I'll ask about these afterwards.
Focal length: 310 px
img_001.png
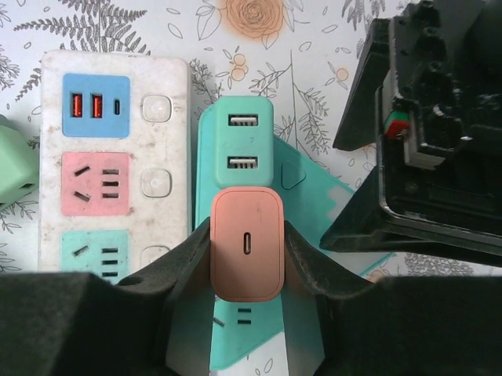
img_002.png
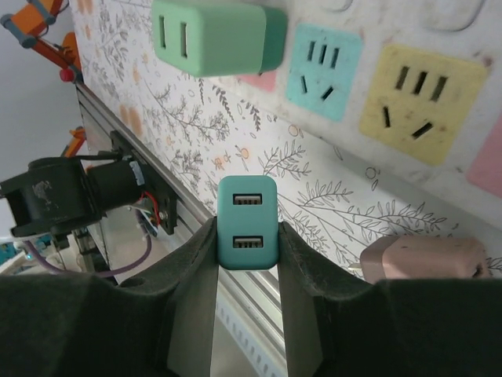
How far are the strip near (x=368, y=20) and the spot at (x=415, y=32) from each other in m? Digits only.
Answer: 0.018
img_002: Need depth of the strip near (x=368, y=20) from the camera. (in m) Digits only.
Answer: 0.108
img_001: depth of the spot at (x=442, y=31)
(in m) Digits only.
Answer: 0.112
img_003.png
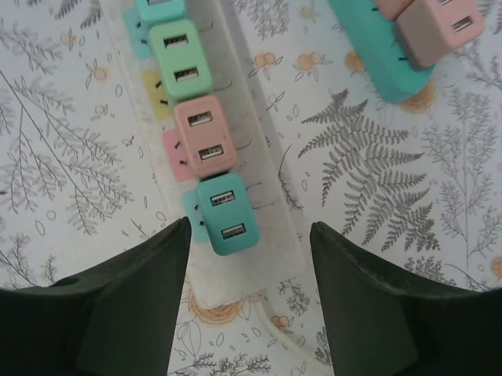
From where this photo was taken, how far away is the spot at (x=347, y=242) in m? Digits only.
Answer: 0.109
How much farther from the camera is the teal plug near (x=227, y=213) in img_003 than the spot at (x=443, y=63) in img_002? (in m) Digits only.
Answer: 0.065
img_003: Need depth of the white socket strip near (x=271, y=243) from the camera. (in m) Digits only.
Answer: 0.208
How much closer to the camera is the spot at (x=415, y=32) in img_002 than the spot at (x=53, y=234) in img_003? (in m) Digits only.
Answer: 0.118
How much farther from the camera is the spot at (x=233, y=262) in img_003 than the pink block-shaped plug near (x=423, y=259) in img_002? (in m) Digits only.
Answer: 0.078
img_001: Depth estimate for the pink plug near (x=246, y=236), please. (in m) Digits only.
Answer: 0.118
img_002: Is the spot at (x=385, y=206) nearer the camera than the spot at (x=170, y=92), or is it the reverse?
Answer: spot at (x=385, y=206)
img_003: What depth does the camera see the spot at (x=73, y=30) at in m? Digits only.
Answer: 0.224
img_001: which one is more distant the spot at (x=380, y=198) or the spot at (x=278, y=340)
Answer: spot at (x=278, y=340)
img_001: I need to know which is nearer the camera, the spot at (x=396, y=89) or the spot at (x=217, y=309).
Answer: spot at (x=396, y=89)
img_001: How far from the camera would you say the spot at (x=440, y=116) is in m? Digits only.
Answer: 0.088
